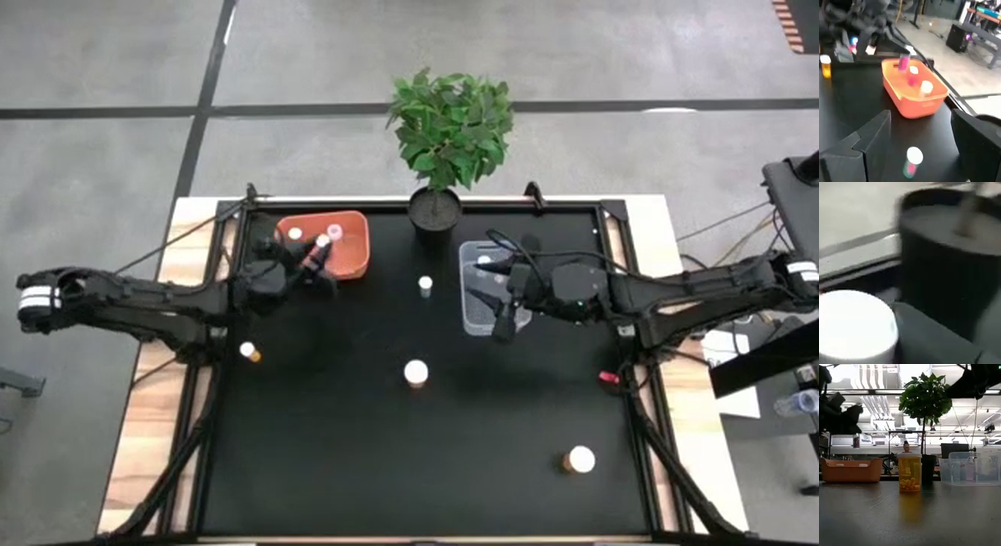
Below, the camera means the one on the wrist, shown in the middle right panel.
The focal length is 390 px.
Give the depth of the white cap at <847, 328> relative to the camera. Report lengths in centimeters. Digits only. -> 9.9
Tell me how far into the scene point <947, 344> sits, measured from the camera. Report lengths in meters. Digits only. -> 0.083
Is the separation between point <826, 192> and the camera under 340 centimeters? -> yep
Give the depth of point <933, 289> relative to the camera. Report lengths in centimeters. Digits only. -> 34.1
